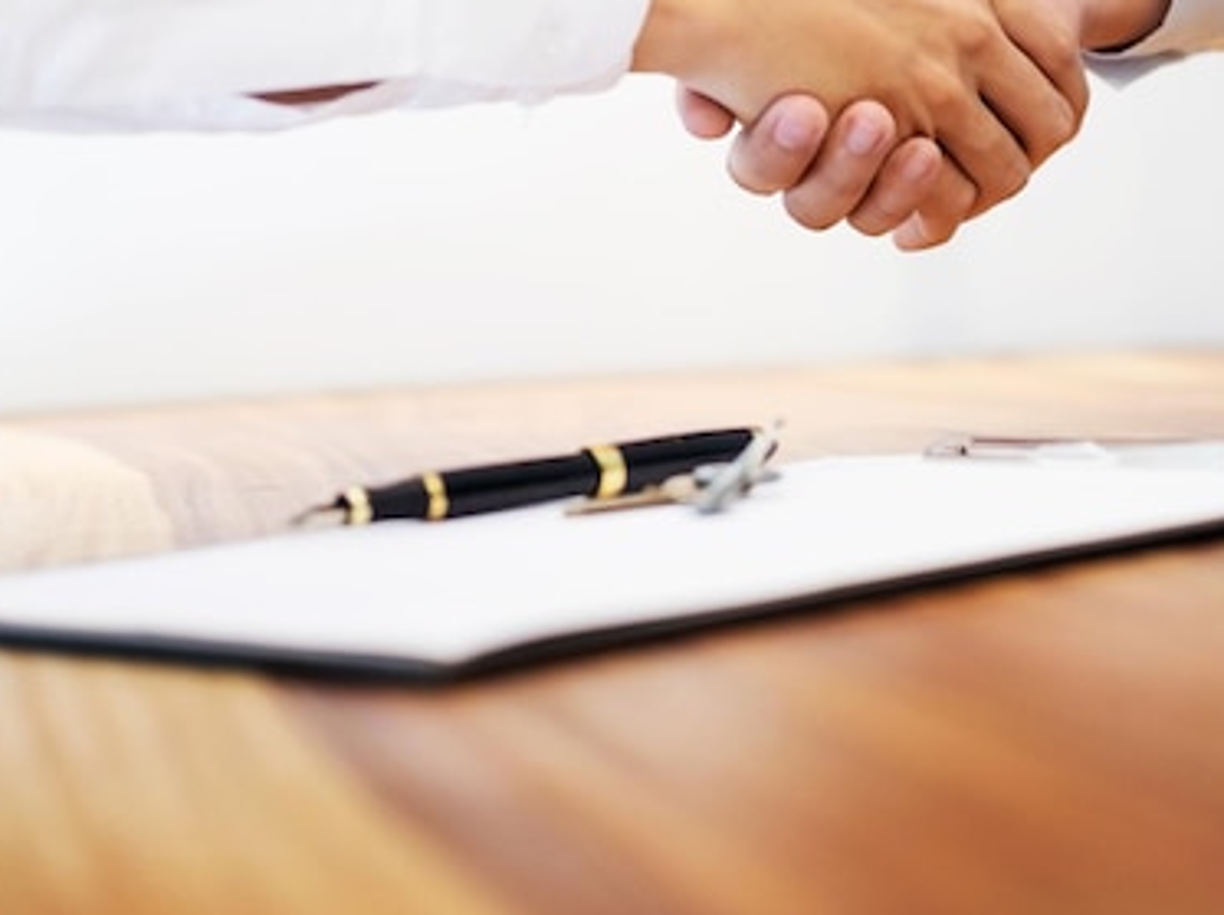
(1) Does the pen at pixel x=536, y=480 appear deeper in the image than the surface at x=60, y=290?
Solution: No
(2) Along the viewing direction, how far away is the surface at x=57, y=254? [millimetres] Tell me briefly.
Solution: Seen from the camera, the surface at x=57, y=254 lies at a depth of 1568 millimetres.
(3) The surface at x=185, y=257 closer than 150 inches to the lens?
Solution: Yes
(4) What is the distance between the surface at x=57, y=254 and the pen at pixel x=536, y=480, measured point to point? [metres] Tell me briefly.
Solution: The surface at x=57, y=254 and the pen at pixel x=536, y=480 are 0.776 metres apart.
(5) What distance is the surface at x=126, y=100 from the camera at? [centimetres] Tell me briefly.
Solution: The distance between the lens and the surface at x=126, y=100 is 108.8 centimetres.
